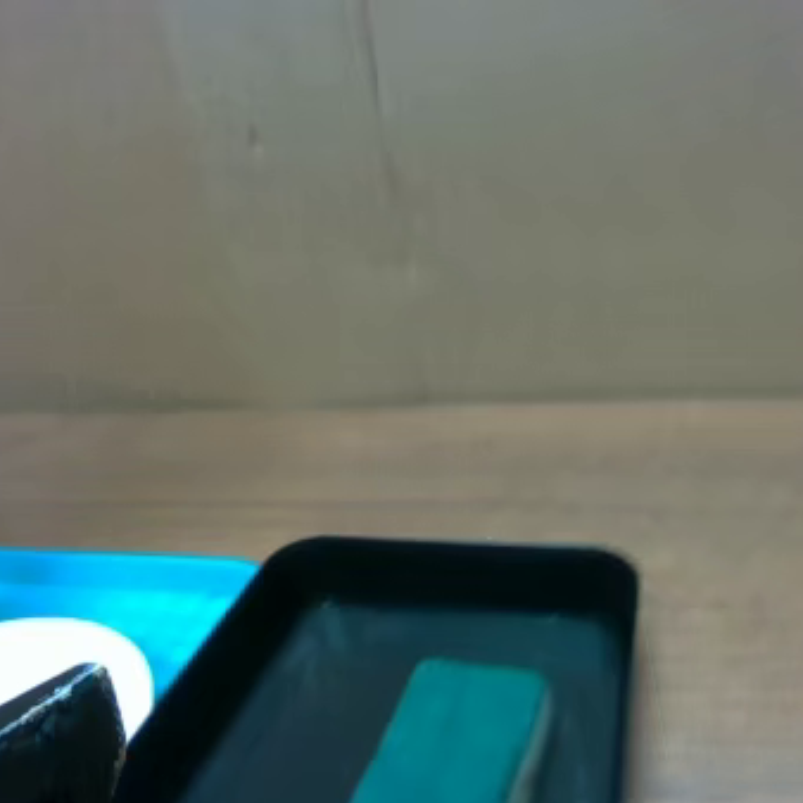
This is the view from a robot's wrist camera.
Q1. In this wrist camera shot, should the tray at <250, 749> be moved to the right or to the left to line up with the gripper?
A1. right

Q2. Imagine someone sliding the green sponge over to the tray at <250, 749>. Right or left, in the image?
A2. left

